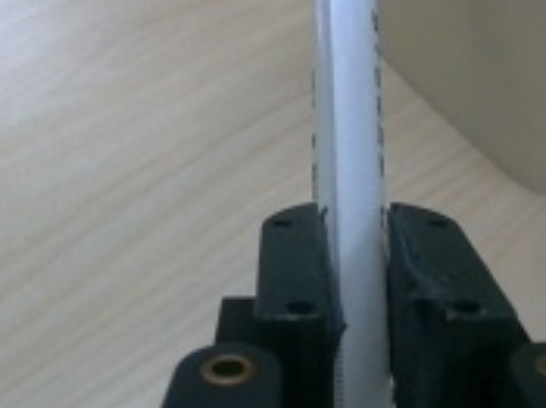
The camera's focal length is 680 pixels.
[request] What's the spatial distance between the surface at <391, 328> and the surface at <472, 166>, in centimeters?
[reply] Around 17.7 centimeters, point to point.
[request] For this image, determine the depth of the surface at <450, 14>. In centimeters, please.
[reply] It's roughly 23.3 centimeters from the lens.
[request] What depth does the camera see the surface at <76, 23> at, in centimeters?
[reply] 31.1 centimeters or so.
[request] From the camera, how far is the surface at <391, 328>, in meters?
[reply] 0.095 meters, roughly.
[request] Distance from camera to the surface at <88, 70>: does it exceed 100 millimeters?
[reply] Yes
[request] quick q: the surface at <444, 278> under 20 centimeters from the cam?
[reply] Yes
